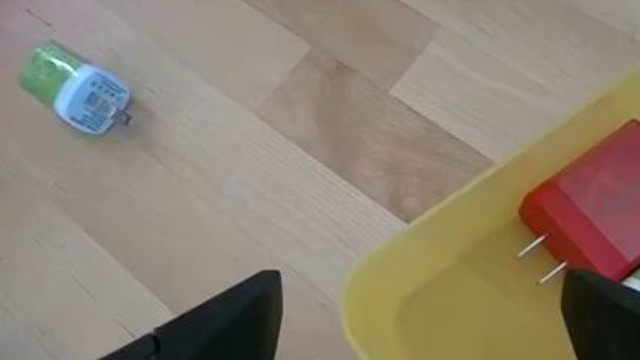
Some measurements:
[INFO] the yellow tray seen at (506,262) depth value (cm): 19.9
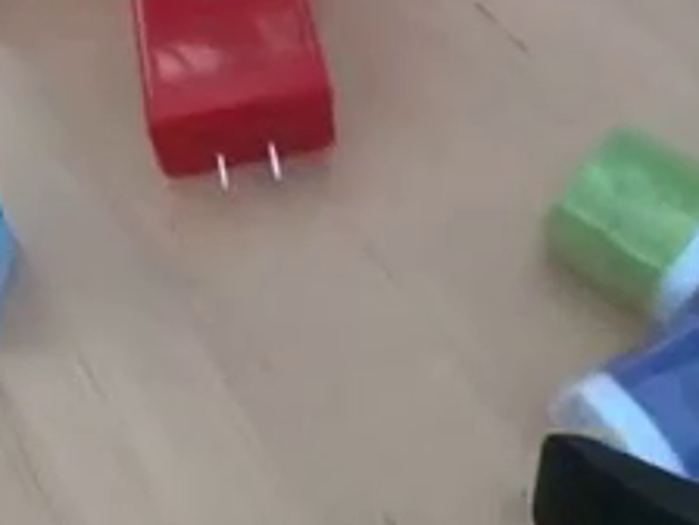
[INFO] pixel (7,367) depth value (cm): 24.3
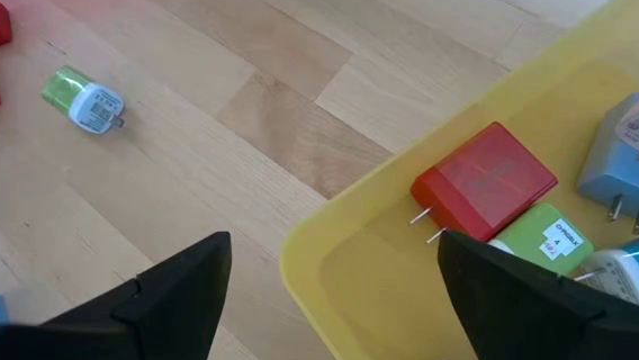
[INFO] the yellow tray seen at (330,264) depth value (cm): 20.6
